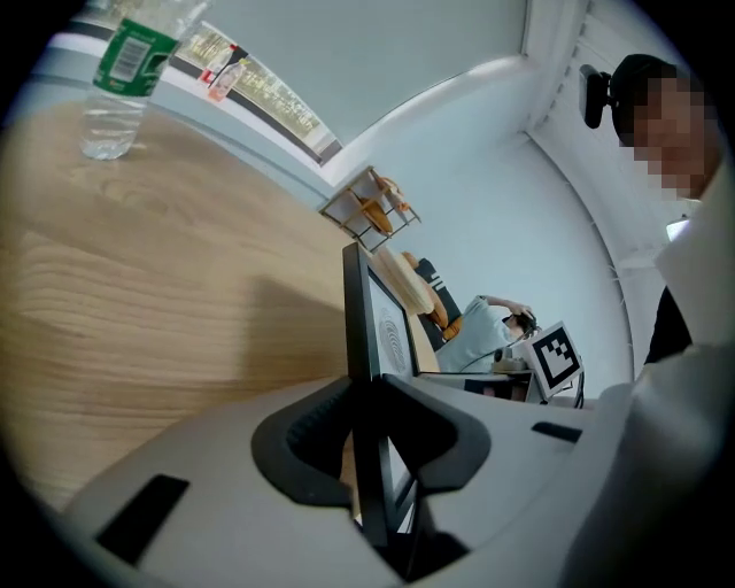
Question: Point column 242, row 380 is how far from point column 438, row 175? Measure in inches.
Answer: 99.3 in

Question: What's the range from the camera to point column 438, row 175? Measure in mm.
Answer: 1860 mm

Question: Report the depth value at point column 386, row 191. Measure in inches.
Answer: 48.8 in

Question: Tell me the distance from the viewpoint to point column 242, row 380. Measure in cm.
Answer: 10.5 cm

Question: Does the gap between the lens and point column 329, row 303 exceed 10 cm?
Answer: yes

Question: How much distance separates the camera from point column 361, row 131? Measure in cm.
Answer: 111.5 cm

